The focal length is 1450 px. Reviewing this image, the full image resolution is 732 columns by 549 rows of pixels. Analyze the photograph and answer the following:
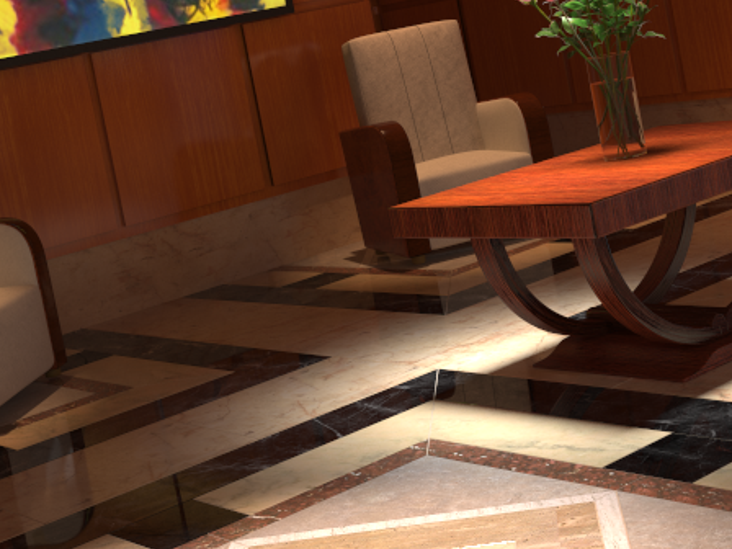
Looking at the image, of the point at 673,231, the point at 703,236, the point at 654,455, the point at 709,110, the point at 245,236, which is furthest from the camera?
the point at 709,110

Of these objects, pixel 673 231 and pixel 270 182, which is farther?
pixel 270 182

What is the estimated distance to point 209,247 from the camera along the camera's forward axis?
6.43 meters

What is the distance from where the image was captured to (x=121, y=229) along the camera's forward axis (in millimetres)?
6124

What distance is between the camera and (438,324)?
491cm

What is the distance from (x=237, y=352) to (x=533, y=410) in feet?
5.11

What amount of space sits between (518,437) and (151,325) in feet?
8.43

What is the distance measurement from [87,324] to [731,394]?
3.19 meters

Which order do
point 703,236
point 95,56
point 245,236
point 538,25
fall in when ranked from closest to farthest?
1. point 703,236
2. point 95,56
3. point 245,236
4. point 538,25

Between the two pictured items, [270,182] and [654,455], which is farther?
[270,182]

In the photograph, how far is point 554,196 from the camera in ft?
11.8

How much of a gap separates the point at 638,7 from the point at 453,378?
1.16 metres

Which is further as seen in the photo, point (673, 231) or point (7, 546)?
point (673, 231)

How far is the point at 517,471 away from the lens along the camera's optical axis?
3326 millimetres

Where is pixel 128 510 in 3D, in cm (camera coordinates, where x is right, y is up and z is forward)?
(-58, -57, 353)

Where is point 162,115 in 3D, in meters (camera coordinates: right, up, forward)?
(-0.88, 0.69, 6.22)

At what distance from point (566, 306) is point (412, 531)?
6.24 ft

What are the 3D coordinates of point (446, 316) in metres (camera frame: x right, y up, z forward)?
(0.27, -0.14, 5.01)

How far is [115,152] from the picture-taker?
6070mm

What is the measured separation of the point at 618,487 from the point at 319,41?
401cm

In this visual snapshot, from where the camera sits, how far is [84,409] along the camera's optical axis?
463cm

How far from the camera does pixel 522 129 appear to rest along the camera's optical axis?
6.16 meters

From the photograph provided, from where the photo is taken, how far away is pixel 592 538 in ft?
9.42
